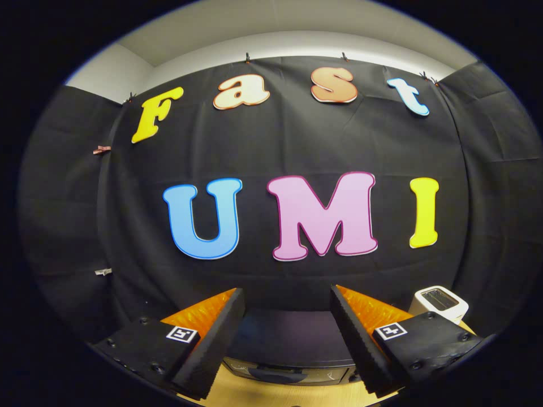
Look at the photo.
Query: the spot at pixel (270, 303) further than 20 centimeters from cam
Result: Yes.
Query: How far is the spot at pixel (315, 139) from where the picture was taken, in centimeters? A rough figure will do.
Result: 55 centimeters.
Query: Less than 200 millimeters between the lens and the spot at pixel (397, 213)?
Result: No.
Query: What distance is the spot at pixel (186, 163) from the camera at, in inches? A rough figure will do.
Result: 24 inches.
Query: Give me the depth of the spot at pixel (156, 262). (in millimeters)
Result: 626 millimeters.
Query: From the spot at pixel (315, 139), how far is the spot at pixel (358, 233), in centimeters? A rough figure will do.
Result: 38 centimeters.
